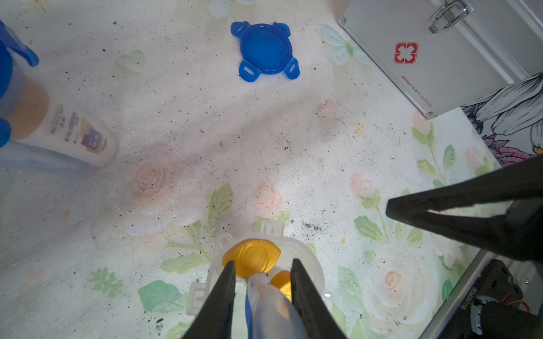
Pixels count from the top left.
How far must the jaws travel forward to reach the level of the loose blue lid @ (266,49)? 0.296 meters from the fingertips.
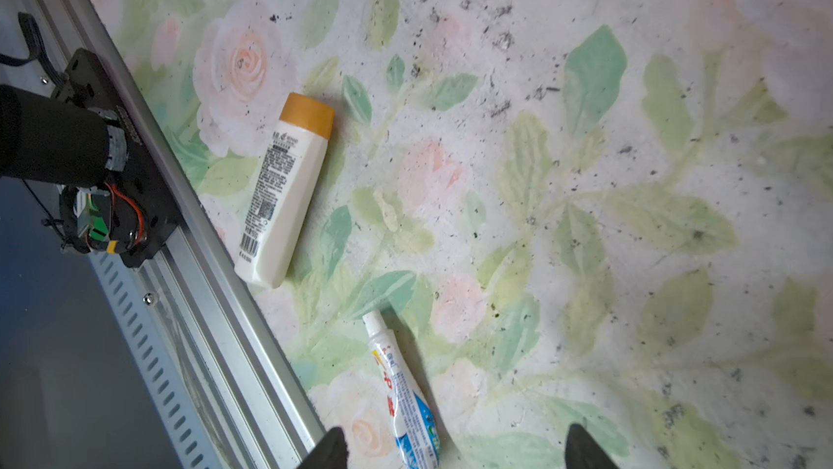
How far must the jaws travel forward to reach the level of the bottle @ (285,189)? 0.139 meters from the fingertips.
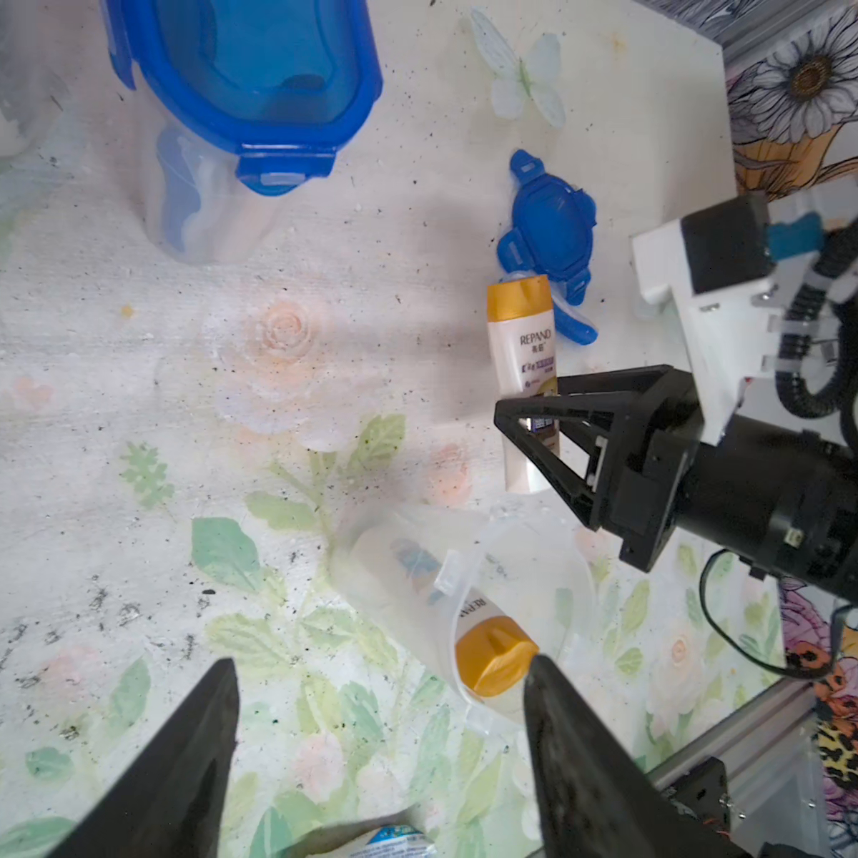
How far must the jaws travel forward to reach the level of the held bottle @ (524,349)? 0.195 meters from the fingertips.
